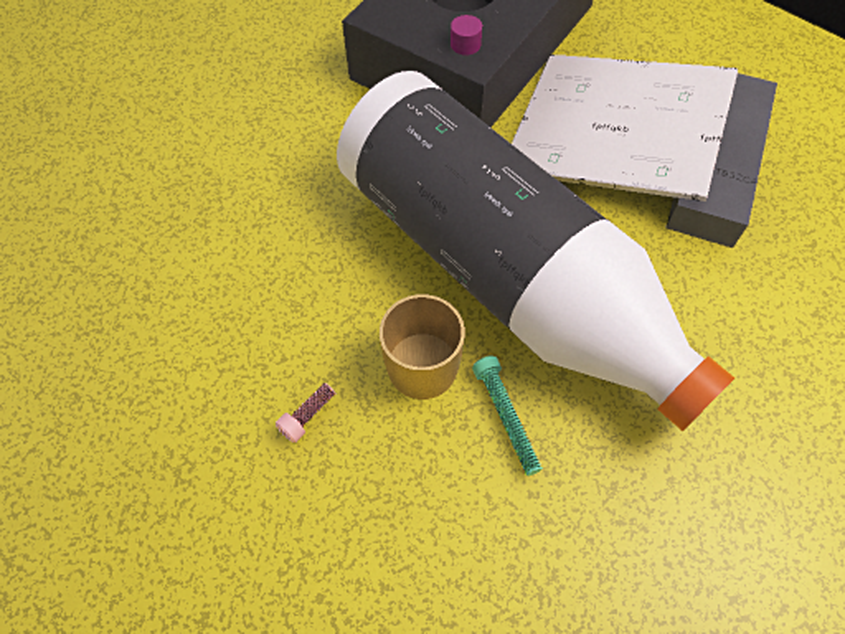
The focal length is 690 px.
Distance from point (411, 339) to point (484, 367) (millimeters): 39
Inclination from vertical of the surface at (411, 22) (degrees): 90
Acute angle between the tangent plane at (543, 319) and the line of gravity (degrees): 27
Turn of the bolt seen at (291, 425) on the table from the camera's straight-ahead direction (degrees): 42
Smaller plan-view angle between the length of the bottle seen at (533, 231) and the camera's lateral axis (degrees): 48
